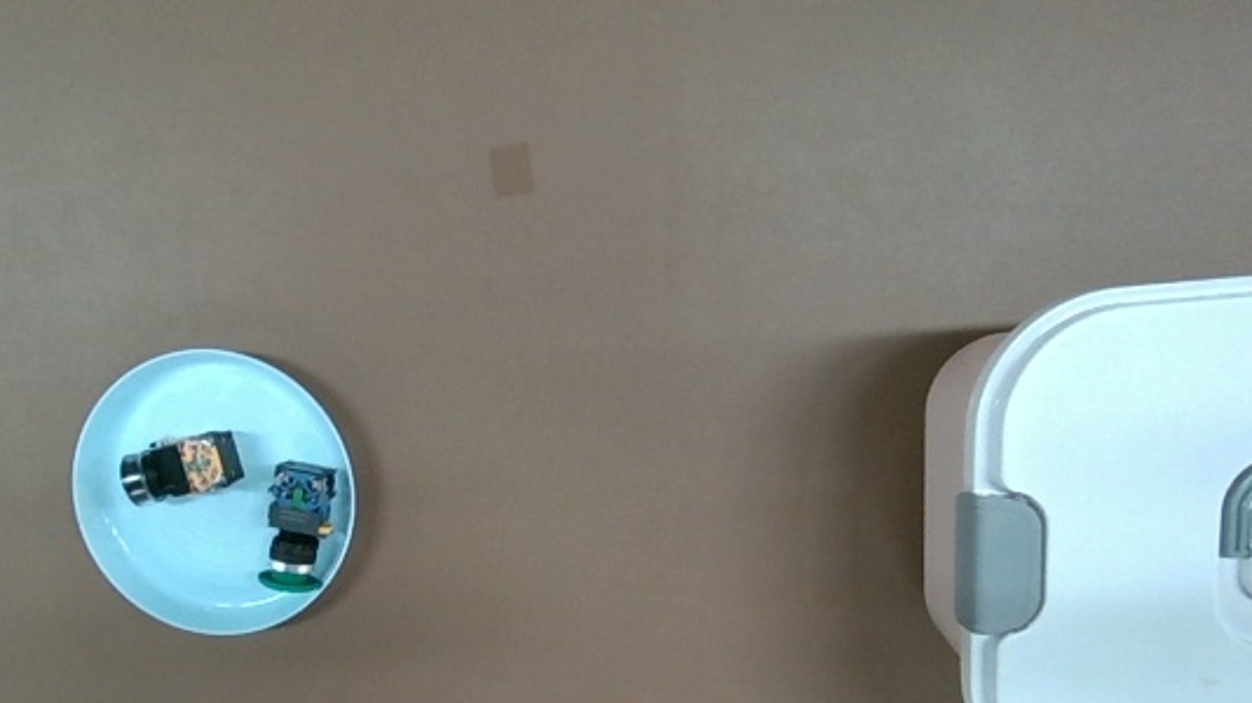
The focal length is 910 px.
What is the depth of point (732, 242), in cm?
54.0
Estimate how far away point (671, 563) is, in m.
0.575
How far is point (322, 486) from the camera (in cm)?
56.4
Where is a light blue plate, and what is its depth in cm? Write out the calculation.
Position in the image: (186, 556)
Opposite edges: (214, 350), (214, 633)
Size in the image = 633 − 350 = 283 px
Physical size ≈ 18.3 cm
Distance = focal length × physical size ÷ size in the image = 910 × 18.3 ÷ 283 = 58.8 cm
